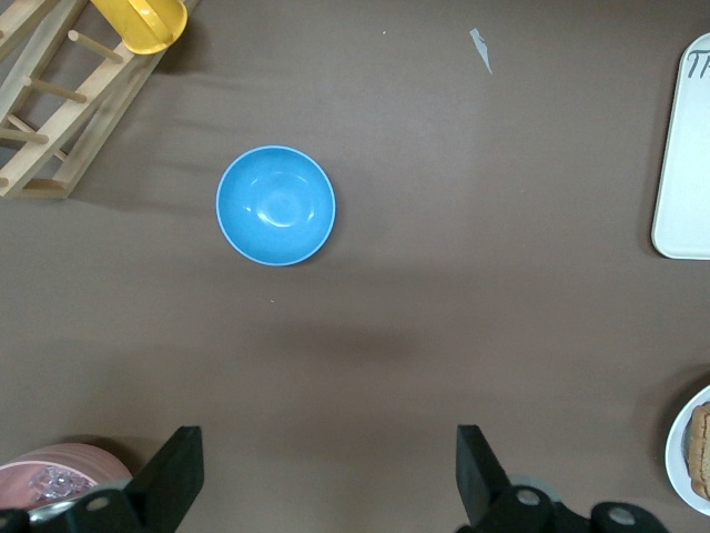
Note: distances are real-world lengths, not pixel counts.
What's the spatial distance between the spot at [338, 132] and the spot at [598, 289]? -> 0.388 m
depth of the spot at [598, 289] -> 0.555 m
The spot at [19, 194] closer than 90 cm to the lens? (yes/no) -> yes
